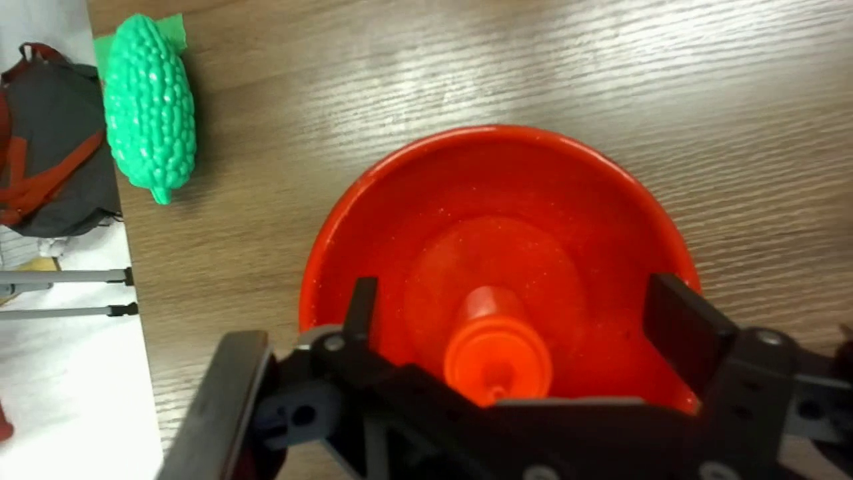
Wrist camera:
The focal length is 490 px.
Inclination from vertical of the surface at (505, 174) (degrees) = 26°
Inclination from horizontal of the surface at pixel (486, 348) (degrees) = 3°
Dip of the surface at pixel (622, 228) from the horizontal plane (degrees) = 68°
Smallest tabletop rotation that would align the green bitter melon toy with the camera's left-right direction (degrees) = 86°
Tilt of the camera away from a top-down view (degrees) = 11°
